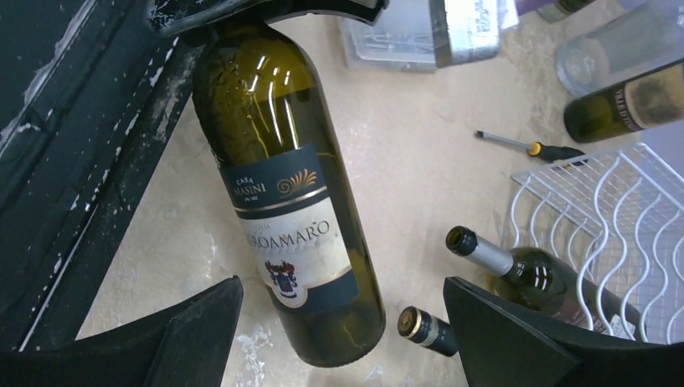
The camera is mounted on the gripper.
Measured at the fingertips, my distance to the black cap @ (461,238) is 222 millimetres.
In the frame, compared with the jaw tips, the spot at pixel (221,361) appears lower.
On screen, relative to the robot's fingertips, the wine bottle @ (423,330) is lower.
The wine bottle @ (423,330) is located 187 millimetres from the end effector's fingertips.
